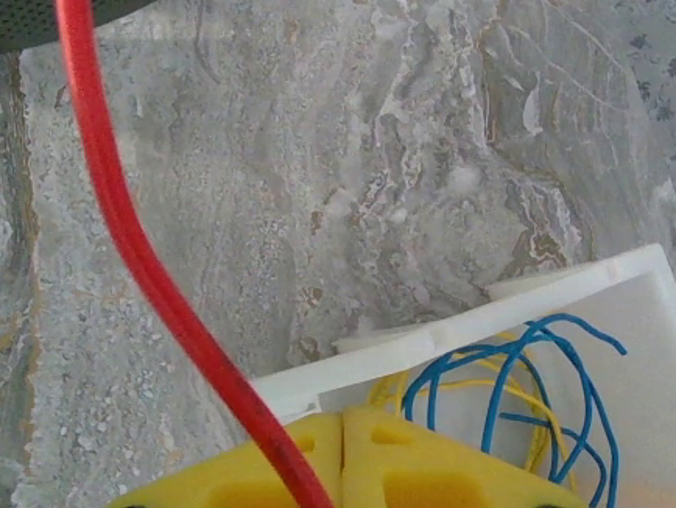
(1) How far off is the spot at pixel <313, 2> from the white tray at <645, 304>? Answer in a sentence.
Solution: It's about 0.21m.
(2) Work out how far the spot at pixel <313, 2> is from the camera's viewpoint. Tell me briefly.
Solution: Depth: 0.30m.
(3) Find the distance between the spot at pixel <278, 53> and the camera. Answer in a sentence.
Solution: It's 0.29m away.
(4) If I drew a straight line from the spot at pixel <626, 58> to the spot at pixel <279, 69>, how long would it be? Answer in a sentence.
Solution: I get 0.25m.
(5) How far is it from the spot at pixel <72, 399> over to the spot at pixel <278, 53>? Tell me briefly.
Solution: approx 0.18m
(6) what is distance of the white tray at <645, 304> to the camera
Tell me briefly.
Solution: 0.26m from the camera.
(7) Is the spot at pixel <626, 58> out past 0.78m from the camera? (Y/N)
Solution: N
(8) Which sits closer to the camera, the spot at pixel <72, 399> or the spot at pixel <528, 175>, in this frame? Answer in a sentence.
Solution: The closer one is the spot at pixel <72, 399>.
